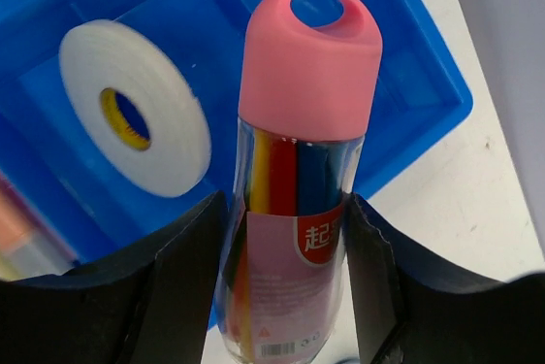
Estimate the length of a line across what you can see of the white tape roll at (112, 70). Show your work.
Physical size: about 9.8 cm
Edges: (82, 25), (190, 188)
Apparent size = sqrt((190 - 82)^2 + (188 - 25)^2) = 196 px
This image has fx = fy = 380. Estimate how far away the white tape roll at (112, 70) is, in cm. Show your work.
Depth = focal length * physical size / apparent size = 380 * 9.8 / 196 = 19.0 cm
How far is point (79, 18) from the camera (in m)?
0.22
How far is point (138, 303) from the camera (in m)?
0.06
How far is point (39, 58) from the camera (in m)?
0.23
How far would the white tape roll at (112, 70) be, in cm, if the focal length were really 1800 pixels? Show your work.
Depth = focal length * physical size / apparent size = 1800 * 9.8 / 196 = 90.0 cm
